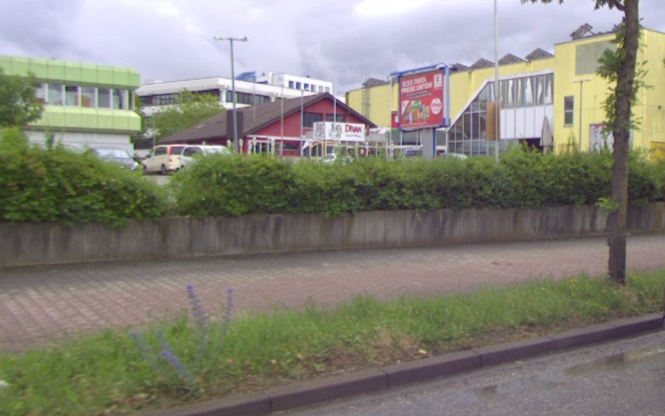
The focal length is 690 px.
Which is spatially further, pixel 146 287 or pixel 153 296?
pixel 146 287

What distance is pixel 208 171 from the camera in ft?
39.7

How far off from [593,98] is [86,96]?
124 feet

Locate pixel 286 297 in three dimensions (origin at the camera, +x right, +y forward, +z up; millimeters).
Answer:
(-509, 8345, -1003)

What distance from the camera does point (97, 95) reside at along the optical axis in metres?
55.4

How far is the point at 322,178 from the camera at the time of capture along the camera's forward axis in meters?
13.0

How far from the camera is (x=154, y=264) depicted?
422 inches

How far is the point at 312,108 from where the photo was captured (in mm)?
64604

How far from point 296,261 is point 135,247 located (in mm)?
2433

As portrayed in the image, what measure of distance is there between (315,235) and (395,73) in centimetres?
2431

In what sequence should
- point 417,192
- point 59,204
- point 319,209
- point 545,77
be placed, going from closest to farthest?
1. point 59,204
2. point 319,209
3. point 417,192
4. point 545,77

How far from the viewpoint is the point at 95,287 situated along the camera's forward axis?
884cm

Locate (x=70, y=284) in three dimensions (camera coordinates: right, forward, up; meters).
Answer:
(-3.11, 9.01, -0.89)

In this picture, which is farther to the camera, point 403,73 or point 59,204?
point 403,73

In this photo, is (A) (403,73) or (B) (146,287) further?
(A) (403,73)

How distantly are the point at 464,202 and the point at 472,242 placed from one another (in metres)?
0.85

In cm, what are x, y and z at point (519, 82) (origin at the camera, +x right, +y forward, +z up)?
(1532, 5528, 998)

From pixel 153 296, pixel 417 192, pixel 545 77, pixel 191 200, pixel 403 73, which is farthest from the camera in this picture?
pixel 545 77

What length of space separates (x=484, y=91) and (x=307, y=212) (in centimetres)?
4952

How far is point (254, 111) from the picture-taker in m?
71.2

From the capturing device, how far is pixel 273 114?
63812mm

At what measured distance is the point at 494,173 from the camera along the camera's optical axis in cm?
1531

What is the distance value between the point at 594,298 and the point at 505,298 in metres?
1.03
